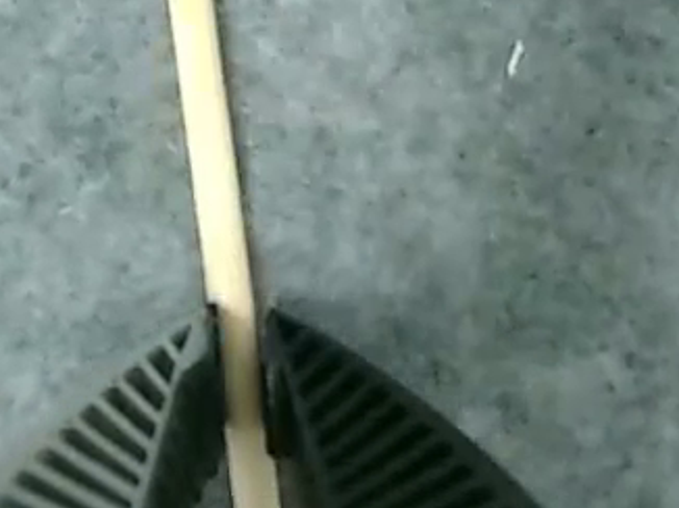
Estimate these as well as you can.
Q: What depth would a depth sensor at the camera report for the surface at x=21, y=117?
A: ~14.2 cm
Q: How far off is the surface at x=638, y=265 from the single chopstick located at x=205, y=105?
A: ~7.2 cm
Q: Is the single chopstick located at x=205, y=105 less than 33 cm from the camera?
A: yes
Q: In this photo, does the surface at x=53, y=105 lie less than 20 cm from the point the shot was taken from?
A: yes
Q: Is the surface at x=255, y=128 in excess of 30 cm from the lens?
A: no
